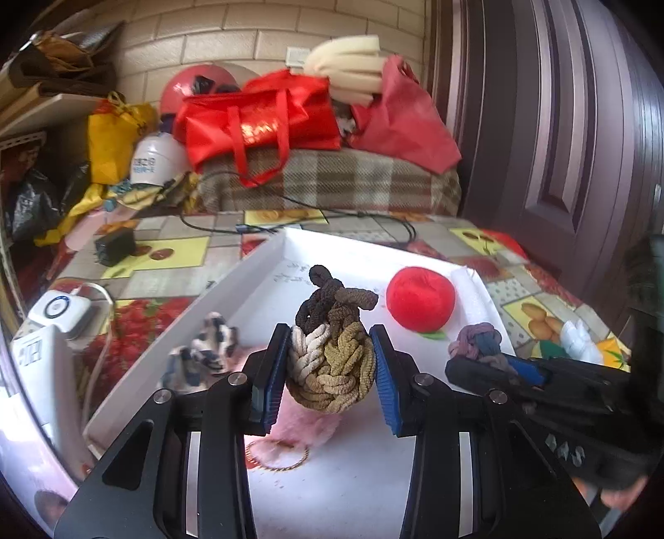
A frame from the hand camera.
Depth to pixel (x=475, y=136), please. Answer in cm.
About 62 centimetres from the camera.
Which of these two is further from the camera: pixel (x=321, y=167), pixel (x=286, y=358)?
Pixel (x=321, y=167), it's more distant.
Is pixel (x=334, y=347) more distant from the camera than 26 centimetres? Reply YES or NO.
NO
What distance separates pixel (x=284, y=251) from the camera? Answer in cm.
The camera is 32 centimetres from pixel (x=284, y=251).
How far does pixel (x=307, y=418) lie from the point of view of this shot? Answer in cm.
The depth is 11 centimetres.
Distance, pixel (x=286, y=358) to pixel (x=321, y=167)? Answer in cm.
Looks like 57 centimetres.
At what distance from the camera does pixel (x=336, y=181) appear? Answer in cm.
The depth is 62 centimetres.
